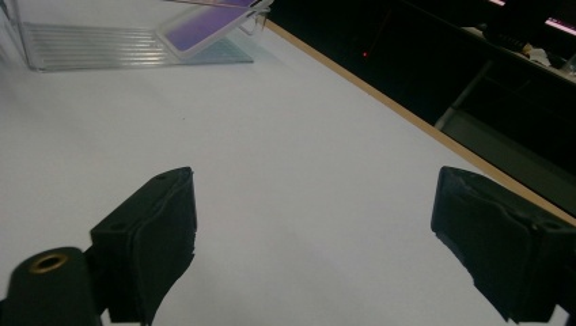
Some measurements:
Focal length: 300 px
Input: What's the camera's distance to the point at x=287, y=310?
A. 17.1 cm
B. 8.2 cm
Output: A. 17.1 cm
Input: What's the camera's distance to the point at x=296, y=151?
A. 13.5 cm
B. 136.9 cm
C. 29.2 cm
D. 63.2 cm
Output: C. 29.2 cm
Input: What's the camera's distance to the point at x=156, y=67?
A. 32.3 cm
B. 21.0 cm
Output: A. 32.3 cm
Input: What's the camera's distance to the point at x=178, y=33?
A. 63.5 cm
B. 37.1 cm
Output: B. 37.1 cm
